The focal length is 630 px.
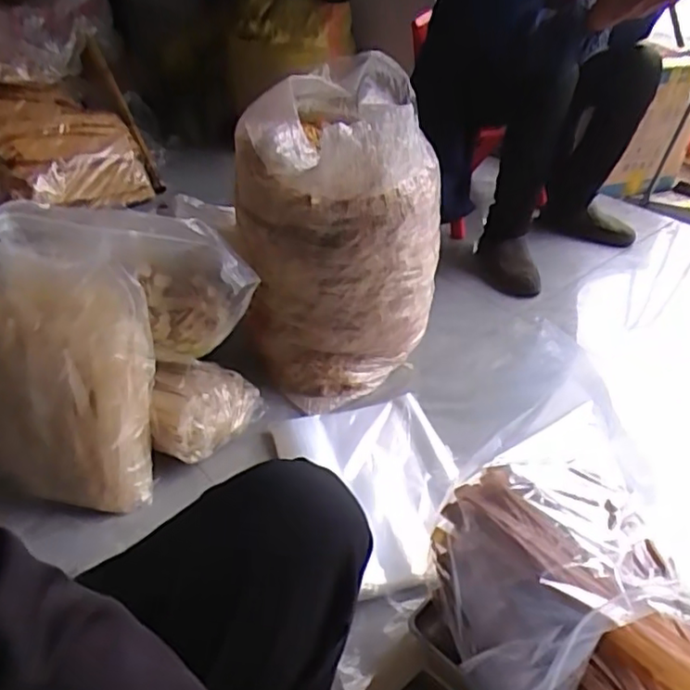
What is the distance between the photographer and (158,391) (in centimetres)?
100.1

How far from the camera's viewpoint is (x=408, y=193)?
988 mm

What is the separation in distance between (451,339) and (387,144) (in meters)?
0.544

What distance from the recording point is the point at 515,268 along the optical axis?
1.456m

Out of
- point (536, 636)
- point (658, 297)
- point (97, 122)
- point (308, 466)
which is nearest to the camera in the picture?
point (308, 466)

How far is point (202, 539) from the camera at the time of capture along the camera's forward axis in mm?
432

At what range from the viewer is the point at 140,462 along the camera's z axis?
95.9cm

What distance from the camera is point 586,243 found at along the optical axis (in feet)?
5.203

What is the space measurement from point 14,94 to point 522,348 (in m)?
1.663

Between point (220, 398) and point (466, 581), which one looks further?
point (220, 398)

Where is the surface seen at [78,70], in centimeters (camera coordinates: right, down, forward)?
(-92.1, -95.0, 216.5)

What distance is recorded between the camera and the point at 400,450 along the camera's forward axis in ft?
3.435

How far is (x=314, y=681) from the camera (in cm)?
43.7

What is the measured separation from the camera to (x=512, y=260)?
4.782ft

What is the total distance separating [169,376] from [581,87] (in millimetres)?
1021

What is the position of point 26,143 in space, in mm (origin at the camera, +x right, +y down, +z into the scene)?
(-852, -539, 1676)

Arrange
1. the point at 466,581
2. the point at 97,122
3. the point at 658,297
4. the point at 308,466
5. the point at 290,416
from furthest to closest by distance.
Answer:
the point at 658,297, the point at 97,122, the point at 290,416, the point at 466,581, the point at 308,466

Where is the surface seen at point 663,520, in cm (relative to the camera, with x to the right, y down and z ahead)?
(100.9, 55.7, 198.6)

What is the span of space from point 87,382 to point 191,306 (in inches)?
8.75

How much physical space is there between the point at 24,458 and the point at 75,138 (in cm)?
112.0

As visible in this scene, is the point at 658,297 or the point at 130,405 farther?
the point at 658,297

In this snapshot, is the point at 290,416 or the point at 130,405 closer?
the point at 130,405
